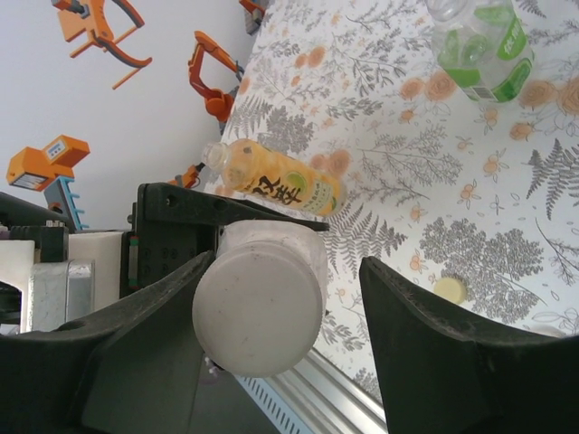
Q1. If the yellowish cap at pixel (450, 290) were pushed toward the right edge of the photo, would it get horizontally farther from the yellow bottle at pixel (276, 185)?
A1. yes

Q2. After a quarter turn clockwise of the image, which of the white cap at pixel (260, 312) or the green bottle at pixel (479, 45) lies closer to the left edge?
A2. the white cap

Q3. Leaving out the nearer of the white cap at pixel (260, 312) and the yellowish cap at pixel (450, 290) to the camera, is the white cap at pixel (260, 312) the one left?
A3. no

Q4. If the yellow bottle at pixel (276, 185) is dragged toward the yellowish cap at pixel (450, 290), which side of the yellow bottle at pixel (276, 185) trails, right or left?
A4. left

Q5. If a radar at the camera scanned the scene, which of the yellowish cap at pixel (450, 290) or the white cap at pixel (260, 312) would give the longer echo delay?
A5. the yellowish cap

Q6. If this photo were printed on clear film and viewed from the back, would the white cap at pixel (260, 312) be on the right or left of the green bottle at pixel (479, 45)?
A6. right

